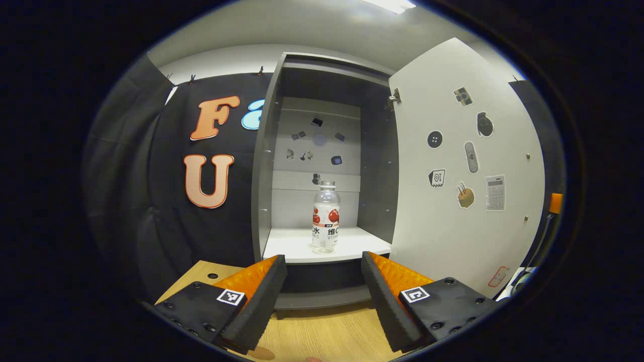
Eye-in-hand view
### The white shelf at (296, 246) nearer to the lens than the point at (428, 252)?
No.

### does the point at (389, 248) exceed 0.3 m in distance from the camera
Yes.

### Need depth of the point at (441, 97) from the camera. Answer in m. A rough figure will do. Leave out the unit.
0.22

### Estimate the camera's range to the point at (348, 64). Answer in m. A rough figure will do. Leave out the unit.
0.38

### What distance is the point at (189, 211) from the camera at? Answer in m. A rough figure will do. Leave out the unit.
0.64

